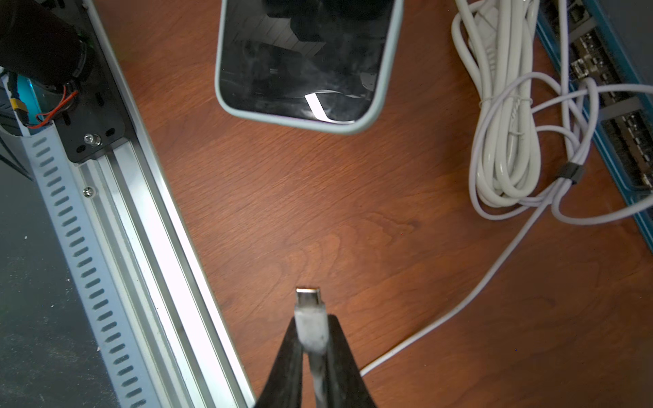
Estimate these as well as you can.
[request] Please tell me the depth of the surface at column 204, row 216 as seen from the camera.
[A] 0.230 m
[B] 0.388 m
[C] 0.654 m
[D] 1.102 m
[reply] A
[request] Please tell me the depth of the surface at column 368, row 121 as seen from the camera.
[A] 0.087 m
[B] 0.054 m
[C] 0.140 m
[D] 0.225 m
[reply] A
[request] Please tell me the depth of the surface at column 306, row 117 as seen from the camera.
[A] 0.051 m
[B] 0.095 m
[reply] B
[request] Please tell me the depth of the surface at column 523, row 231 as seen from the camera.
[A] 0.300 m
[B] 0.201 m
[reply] B
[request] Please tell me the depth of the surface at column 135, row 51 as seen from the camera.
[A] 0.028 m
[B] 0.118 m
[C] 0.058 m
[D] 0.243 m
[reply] D
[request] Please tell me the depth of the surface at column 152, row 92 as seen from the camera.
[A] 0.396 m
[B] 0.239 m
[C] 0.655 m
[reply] B
